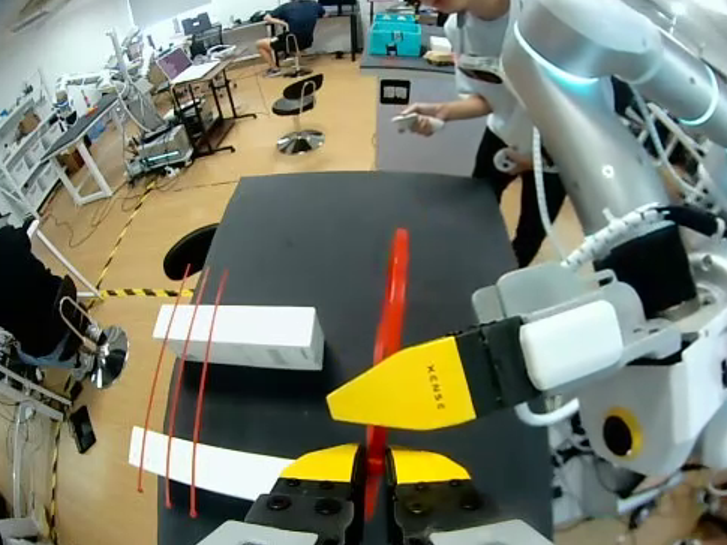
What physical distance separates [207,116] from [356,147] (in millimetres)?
1469

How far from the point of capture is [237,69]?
3781mm

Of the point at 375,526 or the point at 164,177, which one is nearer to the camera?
the point at 375,526

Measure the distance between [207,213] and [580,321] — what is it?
7.124 ft

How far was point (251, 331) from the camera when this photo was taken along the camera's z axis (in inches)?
17.26

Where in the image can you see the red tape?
(388,309)

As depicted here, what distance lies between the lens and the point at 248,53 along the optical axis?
3752 millimetres

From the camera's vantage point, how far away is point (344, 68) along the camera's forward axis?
133.79 inches

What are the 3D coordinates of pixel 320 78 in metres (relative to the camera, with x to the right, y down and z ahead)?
(-0.293, -1.270, 1.775)

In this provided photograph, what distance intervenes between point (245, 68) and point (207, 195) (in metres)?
3.16

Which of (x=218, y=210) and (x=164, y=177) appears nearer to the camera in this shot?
(x=218, y=210)

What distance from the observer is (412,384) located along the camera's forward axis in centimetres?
9.0

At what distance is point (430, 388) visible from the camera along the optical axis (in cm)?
8.8

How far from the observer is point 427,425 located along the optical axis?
0.09m

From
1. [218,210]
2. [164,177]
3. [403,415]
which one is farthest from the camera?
[164,177]

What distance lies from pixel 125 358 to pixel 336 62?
4.07 m

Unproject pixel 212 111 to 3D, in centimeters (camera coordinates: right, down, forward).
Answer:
(-149.7, -163.4, 260.4)

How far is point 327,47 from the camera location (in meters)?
3.75
